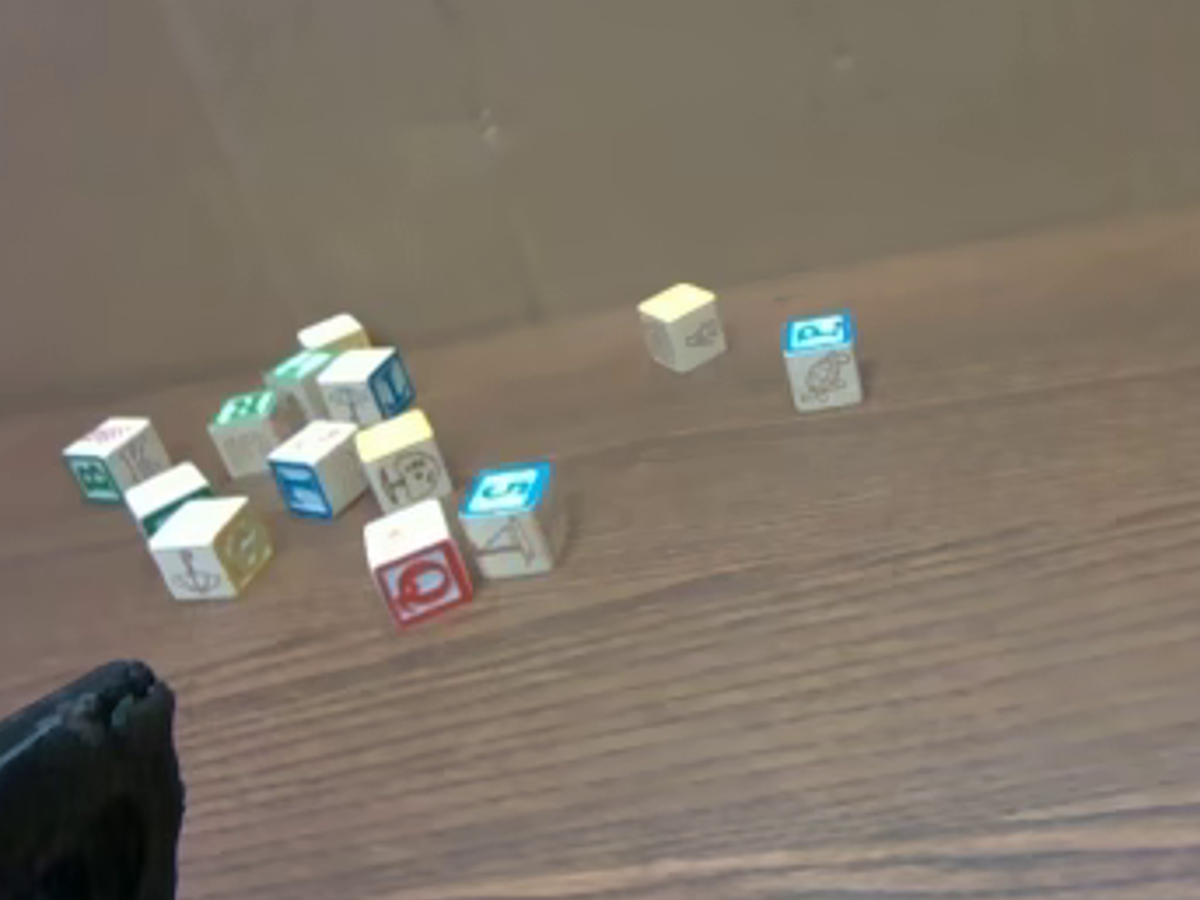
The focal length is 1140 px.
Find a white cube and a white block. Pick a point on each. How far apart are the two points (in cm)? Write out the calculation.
White cube: at (208, 544), depth ≈ 44.9 cm
White block: at (823, 334), depth ≈ 48.3 cm
Gap across the image ≈ 26.0 cm
Depth gap = 48.3 − 44.9 = 3.4 cm
Straight-line distance = √(gap across the image² + depth gap²) = √(26.0² + 3.4²) = 26.2 cm
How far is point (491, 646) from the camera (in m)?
0.40
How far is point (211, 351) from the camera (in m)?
0.67
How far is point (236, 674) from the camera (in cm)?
41.5
